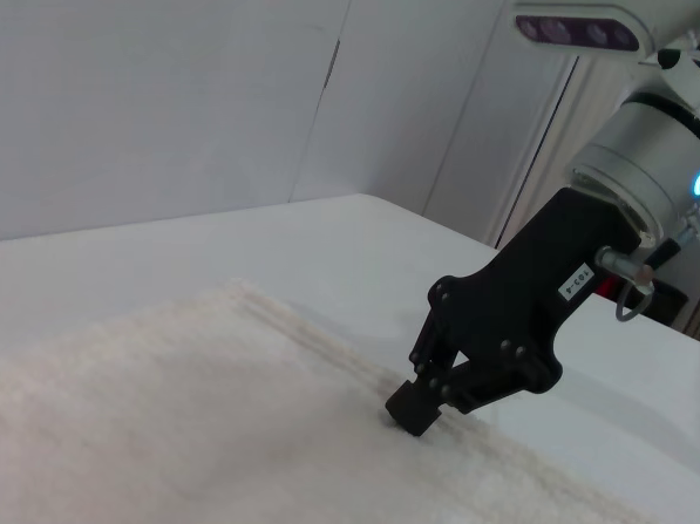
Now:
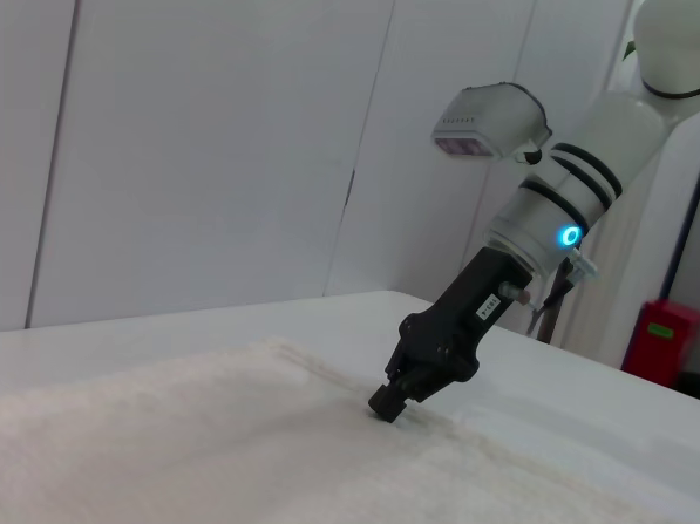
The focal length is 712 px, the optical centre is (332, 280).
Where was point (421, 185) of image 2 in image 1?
[413, 68]
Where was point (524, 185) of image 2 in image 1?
[640, 100]
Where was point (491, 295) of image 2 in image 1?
[583, 266]
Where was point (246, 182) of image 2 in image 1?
[202, 52]
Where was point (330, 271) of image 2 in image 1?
[300, 173]
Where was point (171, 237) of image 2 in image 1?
[96, 127]
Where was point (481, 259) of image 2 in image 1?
[566, 208]
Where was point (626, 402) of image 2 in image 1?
[659, 362]
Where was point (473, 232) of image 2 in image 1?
[459, 127]
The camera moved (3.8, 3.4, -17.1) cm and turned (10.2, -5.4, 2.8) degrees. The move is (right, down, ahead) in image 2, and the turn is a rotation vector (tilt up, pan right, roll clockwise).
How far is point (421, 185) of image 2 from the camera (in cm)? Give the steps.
Match in image 1: (413, 68)
Lens distortion: small
With the camera's turn undone = (413, 68) rotated by (-10.2, 5.4, -2.8) degrees = (471, 193)
Disparity in x = 471 − 421 = 50 px
Pixels from centre = 471 − 332 = 139 px
Depth = (focal length × move right − pixels from centre × move ahead) ÷ disparity = (712 × 3.8 − 139 × (-17.1)) ÷ 50 = (2705.6 − (-2376.9)) ÷ 50 = 5082.5 ÷ 50 = 101.7 cm
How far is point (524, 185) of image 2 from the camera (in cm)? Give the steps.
Match in image 1: (640, 100)
Lens distortion: small
With the camera's turn undone = (640, 100) rotated by (-10.2, 5.4, -2.8) degrees = (706, 209)
Disparity in x = 706 − 524 = 182 px
Pixels from centre = 706 − 332 = 374 px
Depth = (focal length × move right − pixels from centre × move ahead) ÷ disparity = (712 × 3.8 − 374 × (-17.1)) ÷ 182 = (2705.6 − (-6395.4)) ÷ 182 = 9101 ÷ 182 = 50.0 cm
